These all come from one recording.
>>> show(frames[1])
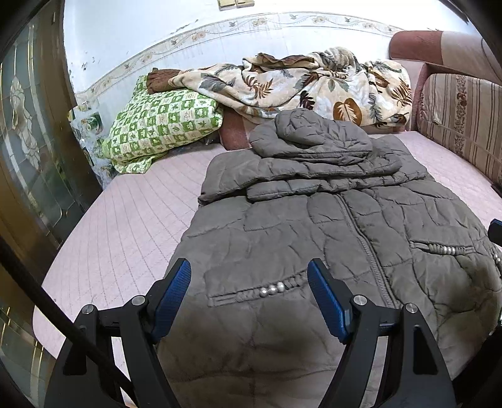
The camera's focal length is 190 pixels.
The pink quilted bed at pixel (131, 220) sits 41.5 cm from the camera.
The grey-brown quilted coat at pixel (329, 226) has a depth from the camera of 24.8 cm.
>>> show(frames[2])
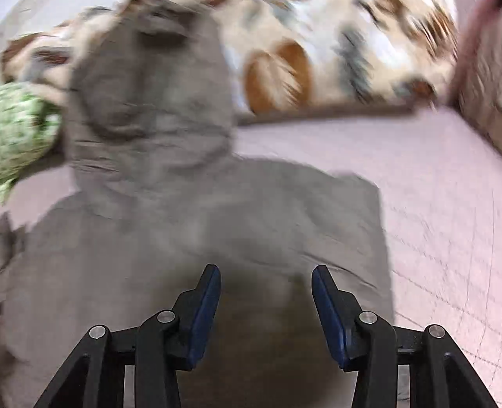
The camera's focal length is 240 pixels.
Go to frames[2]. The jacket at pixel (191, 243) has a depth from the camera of 20.3 cm.
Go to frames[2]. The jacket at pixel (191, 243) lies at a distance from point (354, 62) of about 32.7 cm.
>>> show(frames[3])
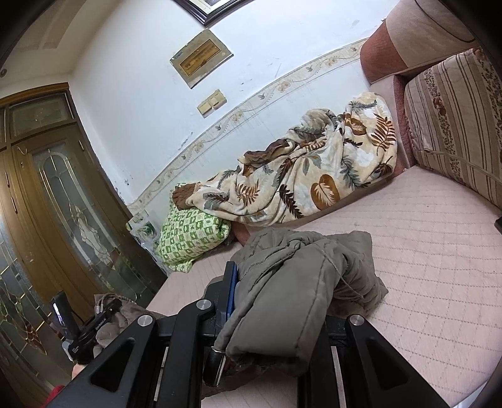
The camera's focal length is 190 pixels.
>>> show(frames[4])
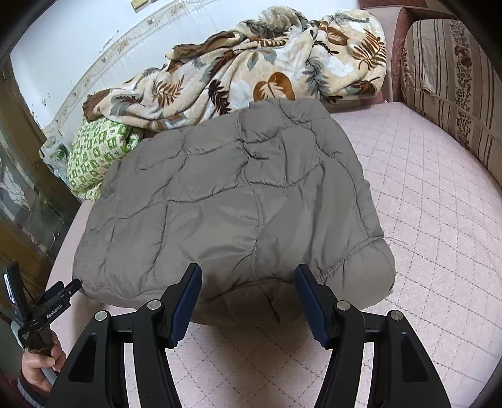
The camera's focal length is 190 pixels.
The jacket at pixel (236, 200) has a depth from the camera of 18.2 cm.
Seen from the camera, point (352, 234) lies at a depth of 12.9 cm.
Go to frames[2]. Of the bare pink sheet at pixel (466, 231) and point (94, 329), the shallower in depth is point (94, 329).
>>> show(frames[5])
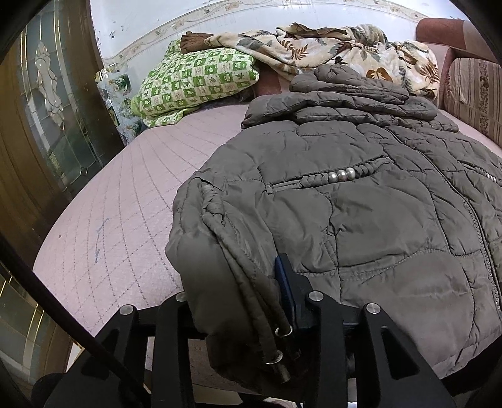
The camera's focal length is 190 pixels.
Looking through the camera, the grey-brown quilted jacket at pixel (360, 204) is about 12.2 cm away.
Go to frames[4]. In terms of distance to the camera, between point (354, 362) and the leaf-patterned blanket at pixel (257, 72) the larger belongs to the leaf-patterned blanket at pixel (257, 72).
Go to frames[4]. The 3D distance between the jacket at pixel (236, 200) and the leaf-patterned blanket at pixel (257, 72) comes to 42.3 cm.
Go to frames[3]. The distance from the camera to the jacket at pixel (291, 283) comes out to 7.7 cm.
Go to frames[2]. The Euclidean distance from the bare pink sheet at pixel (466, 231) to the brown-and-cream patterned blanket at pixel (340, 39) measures 30.9 cm.
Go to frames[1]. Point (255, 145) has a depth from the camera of 40.7 cm.
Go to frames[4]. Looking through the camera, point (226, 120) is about 27.2 cm away.
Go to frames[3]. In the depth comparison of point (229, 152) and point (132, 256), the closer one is point (229, 152).
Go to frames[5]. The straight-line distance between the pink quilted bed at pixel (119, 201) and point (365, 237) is 33.7 cm.
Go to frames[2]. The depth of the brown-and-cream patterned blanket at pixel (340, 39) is 27.6 cm.
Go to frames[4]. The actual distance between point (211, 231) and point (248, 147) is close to 13.1 cm.
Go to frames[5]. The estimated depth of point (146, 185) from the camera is 28.8 cm.
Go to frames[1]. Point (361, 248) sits 20.2 cm from the camera.
